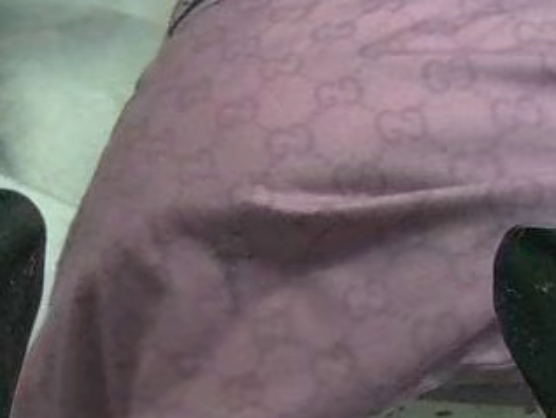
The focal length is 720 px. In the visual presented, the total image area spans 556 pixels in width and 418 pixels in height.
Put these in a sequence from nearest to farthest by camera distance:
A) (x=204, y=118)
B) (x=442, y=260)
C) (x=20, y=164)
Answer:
(x=442, y=260), (x=204, y=118), (x=20, y=164)

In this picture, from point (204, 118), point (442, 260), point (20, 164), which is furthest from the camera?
point (20, 164)

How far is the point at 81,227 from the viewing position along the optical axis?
0.303 m

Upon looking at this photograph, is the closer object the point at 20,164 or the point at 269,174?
the point at 269,174

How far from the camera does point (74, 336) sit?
29.3 centimetres

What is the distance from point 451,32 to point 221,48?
8.7 centimetres

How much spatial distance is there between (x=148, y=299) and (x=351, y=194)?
0.273 ft

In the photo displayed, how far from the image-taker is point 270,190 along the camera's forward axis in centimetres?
23.0

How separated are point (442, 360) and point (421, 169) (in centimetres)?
6.0

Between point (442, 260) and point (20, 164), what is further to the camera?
point (20, 164)

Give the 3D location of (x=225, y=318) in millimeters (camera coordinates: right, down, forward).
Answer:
(-18, 37, 242)

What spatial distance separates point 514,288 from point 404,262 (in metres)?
0.121

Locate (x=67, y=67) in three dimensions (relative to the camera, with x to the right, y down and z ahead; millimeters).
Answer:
(-260, -174, 864)

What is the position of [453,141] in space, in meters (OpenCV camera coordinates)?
(0.052, -0.020, 0.215)

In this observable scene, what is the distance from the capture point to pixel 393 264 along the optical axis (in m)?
0.221

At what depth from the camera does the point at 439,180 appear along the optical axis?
21.3cm

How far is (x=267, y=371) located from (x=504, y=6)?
15.8cm

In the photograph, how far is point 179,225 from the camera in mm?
244

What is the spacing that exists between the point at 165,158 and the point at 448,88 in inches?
4.00

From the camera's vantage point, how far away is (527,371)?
97 mm

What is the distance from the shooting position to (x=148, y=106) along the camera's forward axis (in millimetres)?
293

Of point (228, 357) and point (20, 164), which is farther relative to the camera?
point (20, 164)

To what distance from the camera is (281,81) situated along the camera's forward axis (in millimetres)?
249
